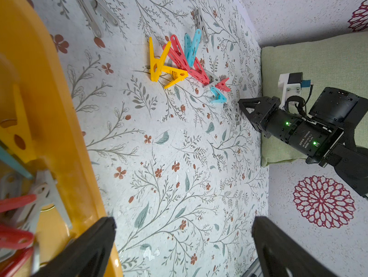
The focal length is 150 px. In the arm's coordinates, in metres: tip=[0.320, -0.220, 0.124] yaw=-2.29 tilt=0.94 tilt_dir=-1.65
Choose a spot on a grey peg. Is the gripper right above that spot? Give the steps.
Grey peg: at (232, 113)
Where the gripper would land: (109, 187)
Error right in the image ≈ 0.310 m
Error up in the image ≈ 0.121 m
Image right, in the arm's axes = (cos(yaw), sin(yaw)) = (cos(-2.29), sin(-2.29)) = (-0.659, -0.752)
Image up, in the arm's axes = (-sin(yaw), cos(yaw)) = (0.752, -0.659)
Move = error right × image right + error up × image up = 0.310 × (-0.659, -0.752) + 0.121 × (0.752, -0.659) = (-0.113, -0.313) m
Goal = tip + move = (0.320, -0.220) + (-0.113, -0.313) = (0.207, -0.533) m
Length of the move = √((-0.113)² + (-0.313)²) = 0.333 m
Lined up (within 0.02 m)? 0.333 ≥ 0.02, so no
